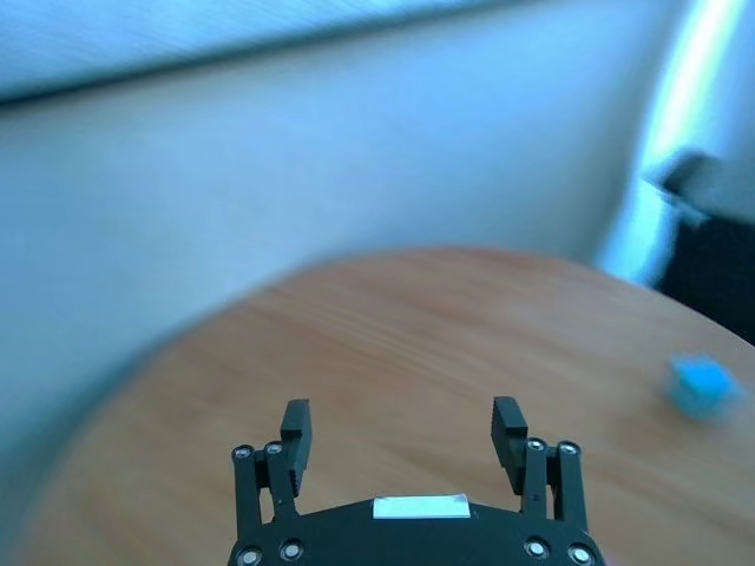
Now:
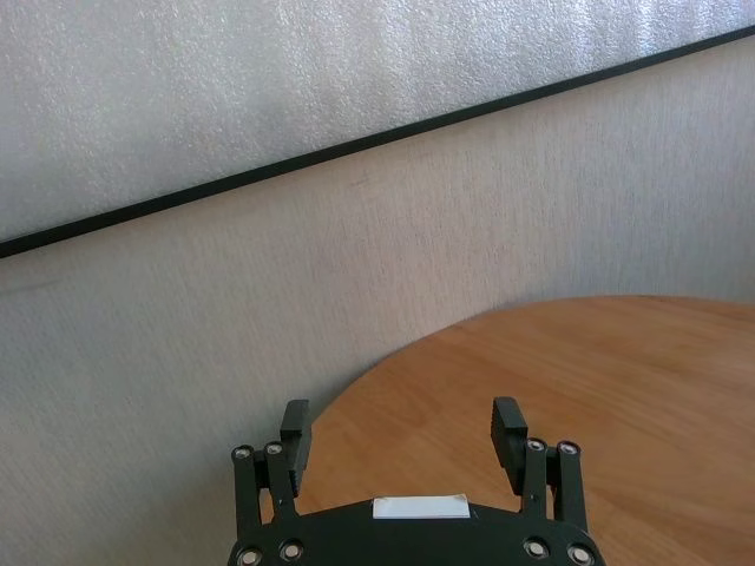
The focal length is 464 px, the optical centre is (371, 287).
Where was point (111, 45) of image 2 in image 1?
out of view
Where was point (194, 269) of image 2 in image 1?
out of view
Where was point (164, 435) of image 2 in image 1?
out of view
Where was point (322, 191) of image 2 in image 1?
[77, 135]
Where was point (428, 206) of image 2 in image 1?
[223, 156]
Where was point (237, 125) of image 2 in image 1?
out of view
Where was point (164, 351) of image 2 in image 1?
out of view
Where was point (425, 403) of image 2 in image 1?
[228, 376]
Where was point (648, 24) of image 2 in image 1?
out of view
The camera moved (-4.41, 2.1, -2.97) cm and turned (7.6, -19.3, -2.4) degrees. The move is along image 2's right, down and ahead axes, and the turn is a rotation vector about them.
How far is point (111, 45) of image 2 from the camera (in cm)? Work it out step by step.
Same point in image 1: out of view, so can't triangulate
Estimated depth ≈ 33.8 cm
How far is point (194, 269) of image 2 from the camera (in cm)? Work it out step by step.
Same point in image 1: out of view, so can't triangulate
Estimated depth ≈ 43.5 cm
